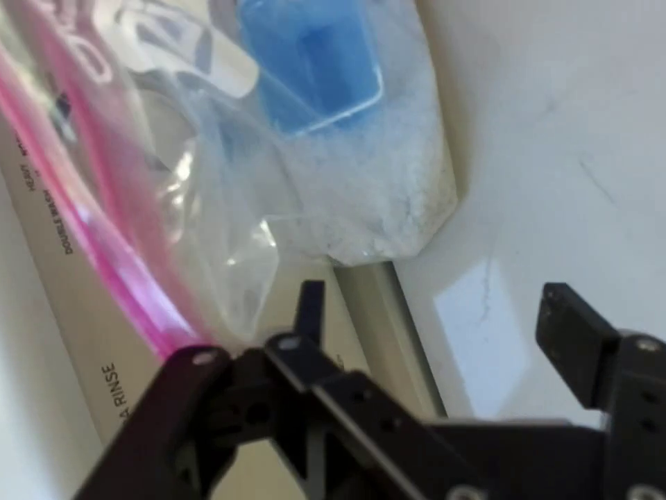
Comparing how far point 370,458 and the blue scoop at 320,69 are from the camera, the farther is the blue scoop at 320,69.
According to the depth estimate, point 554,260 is 265 mm from the camera.
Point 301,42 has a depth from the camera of 265 mm.
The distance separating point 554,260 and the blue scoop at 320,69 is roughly 157 mm.
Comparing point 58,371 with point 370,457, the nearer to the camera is point 370,457.
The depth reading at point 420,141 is 262 mm.
